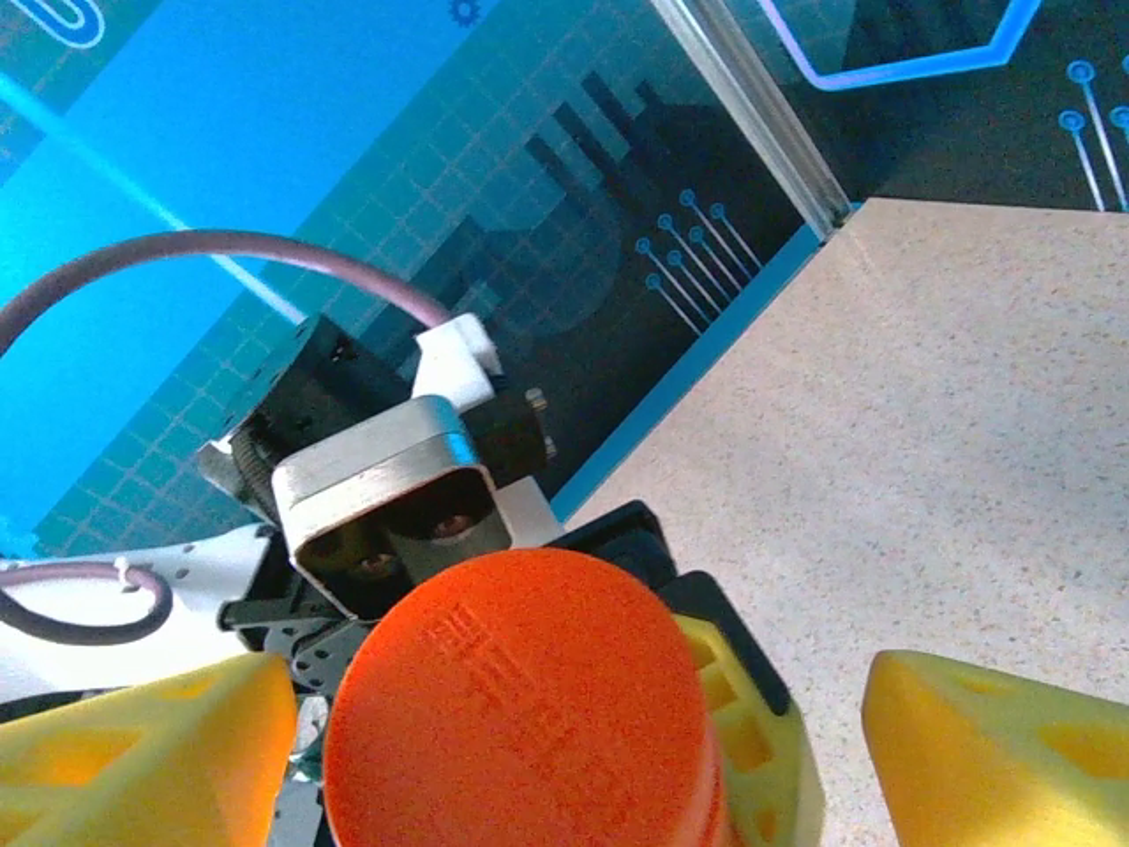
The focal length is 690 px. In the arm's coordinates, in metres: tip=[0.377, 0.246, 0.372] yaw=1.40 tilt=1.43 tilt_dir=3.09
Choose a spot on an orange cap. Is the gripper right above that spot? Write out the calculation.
Orange cap: pixel (519, 697)
Going straight down, the gripper lands at: (577, 687)
Error right in the image ≈ -0.001 m
Error up in the image ≈ -0.006 m
Image right, in the arm's axes = (cos(yaw), sin(yaw)) = (cos(1.40), sin(1.40)) = (0.170, 0.985)
Image up, in the arm's axes = (-sin(yaw), cos(yaw)) = (-0.985, 0.170)
Move = error right · image right + error up · image up = -0.001 · (0.170, 0.985) + (-0.006) · (-0.985, 0.170) = (0.006, -0.002) m
Target = tip + move = (0.377, 0.246) + (0.006, -0.002) = (0.383, 0.244) m
Distance to move = √(0.006² + (-0.002)²) = 0.006 m
Lined up (within 0.02 m)? 0.006 < 0.02, so yes
